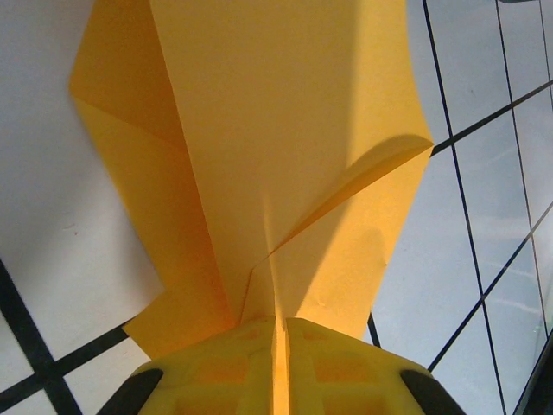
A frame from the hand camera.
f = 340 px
- the point at (431, 236)-the point at (31, 130) closer to camera: the point at (31, 130)
- nearer item, the point at (54, 364) vs the point at (469, 157): the point at (54, 364)
- the point at (470, 22) vs the point at (61, 324) closest: the point at (61, 324)
- the point at (346, 384) depth (from camera): 6 cm
- Distance (the point at (54, 364), the point at (31, 130)): 5 cm
